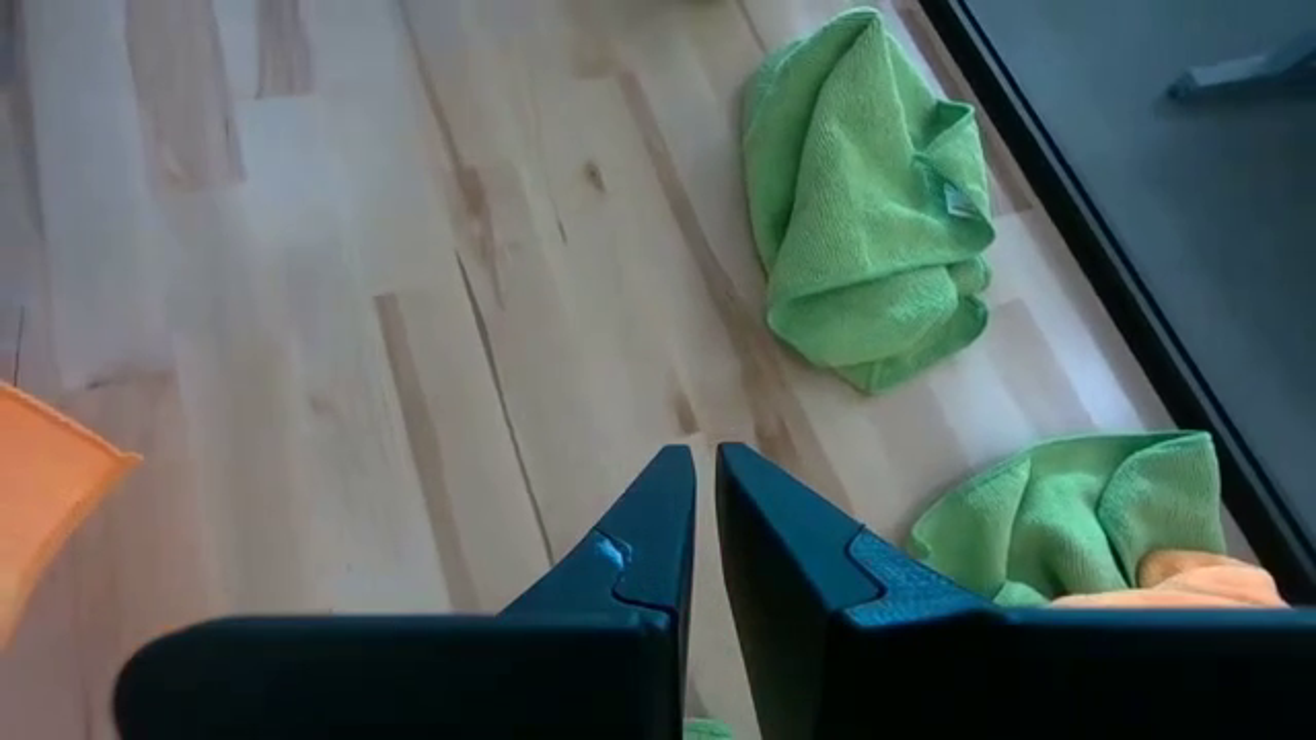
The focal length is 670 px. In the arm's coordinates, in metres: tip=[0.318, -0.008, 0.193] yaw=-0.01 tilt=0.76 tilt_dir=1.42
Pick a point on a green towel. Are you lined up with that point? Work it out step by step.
Green towel: pixel (866, 171)
Going straight down, the gripper lands at: (618, 584)
Error right in the picture ≈ 0.122 m
Error up in the picture ≈ 0.204 m
Picture right, in the arm's axes = (cos(yaw), sin(yaw)) = (cos(-0.01), sin(-0.01)) = (1.000, -0.010)
Picture up, in the arm's axes = (-sin(yaw), cos(yaw)) = (0.010, 1.000)
Move = error right × picture right + error up × picture up = 0.122 × (1.000, -0.010) + 0.204 × (0.010, 1.000) = (0.124, 0.203) m
New position = tip + move = (0.318, -0.008) + (0.124, 0.203) = (0.442, 0.195) m
Length of the move = √(0.124² + 0.203²) = 0.238 m
Lined up (within 0.02 m)? 0.238 ≥ 0.02, so no
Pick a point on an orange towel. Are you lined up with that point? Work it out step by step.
Orange towel: pixel (62, 465)
Going straight down, the gripper lands at: (618, 584)
Error right in the picture ≈ -0.204 m
Error up in the picture ≈ 0.032 m
Picture right, in the arm's axes = (cos(yaw), sin(yaw)) = (cos(-0.01), sin(-0.01)) = (1.000, -0.010)
Picture up, in the arm's axes = (-sin(yaw), cos(yaw)) = (0.010, 1.000)
Move = error right × picture right + error up × picture up = -0.204 × (1.000, -0.010) + 0.032 × (0.010, 1.000) = (-0.204, 0.034) m
New position = tip + move = (0.318, -0.008) + (-0.204, 0.034) = (0.114, 0.026) m
Length of the move = √((-0.204)² + 0.034²) = 0.207 m
Lined up (within 0.02 m)? 0.207 ≥ 0.02, so no
